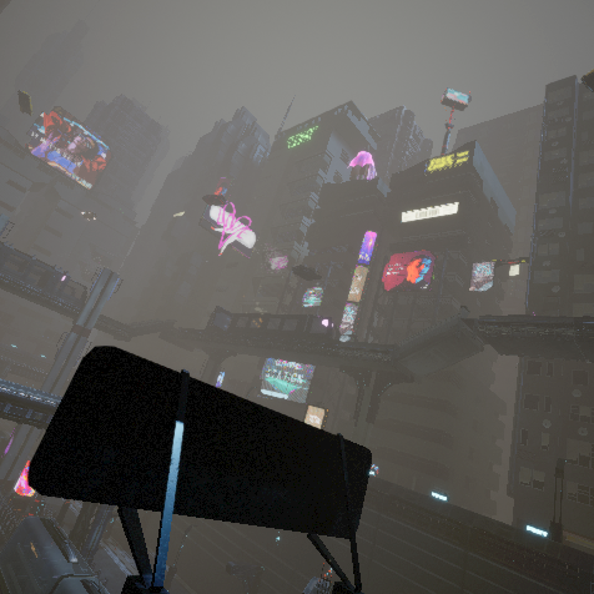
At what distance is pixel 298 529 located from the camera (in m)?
8.66

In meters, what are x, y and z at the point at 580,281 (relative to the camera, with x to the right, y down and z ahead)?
(26.32, -1.63, 38.63)

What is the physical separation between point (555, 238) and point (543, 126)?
15599 millimetres

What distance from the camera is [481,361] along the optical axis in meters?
51.4

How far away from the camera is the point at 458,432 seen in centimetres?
4277

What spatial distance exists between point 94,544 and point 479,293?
47586mm

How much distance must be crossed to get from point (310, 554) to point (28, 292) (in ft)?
135

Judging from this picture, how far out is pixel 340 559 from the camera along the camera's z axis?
1195 inches

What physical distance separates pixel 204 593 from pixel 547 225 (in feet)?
156

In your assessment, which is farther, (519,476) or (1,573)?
(519,476)

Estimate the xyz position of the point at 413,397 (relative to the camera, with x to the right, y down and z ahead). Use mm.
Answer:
(12506, 10705, 44825)

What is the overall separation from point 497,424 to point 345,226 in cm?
3337

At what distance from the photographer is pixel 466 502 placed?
4353 cm

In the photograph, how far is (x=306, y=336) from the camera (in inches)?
1687

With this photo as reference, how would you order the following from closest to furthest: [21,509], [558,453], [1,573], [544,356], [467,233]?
[1,573]
[544,356]
[558,453]
[21,509]
[467,233]

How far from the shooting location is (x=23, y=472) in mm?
52736

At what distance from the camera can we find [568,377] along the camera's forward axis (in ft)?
118

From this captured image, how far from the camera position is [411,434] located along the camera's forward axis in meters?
43.3

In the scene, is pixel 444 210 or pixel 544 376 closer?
pixel 544 376

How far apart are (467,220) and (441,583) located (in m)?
38.1

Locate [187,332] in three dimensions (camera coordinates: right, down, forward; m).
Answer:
(-16.21, 5.03, 58.38)

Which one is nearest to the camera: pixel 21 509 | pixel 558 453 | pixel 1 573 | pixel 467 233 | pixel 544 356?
pixel 1 573

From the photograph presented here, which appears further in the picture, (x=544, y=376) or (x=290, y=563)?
(x=544, y=376)
